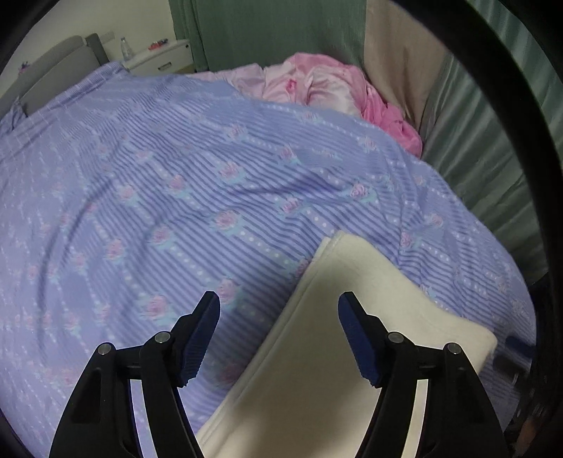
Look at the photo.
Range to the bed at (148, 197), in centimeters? It's 20.7 centimeters away.
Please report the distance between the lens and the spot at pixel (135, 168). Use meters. Somewhere near 0.224 meters.
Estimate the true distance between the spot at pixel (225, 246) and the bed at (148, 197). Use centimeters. 11.3 centimeters or so.
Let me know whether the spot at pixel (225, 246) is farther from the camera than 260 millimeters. no
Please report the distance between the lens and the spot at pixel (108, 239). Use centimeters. It's roughly 18.4 centimeters from the lens.
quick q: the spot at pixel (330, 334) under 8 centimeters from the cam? no
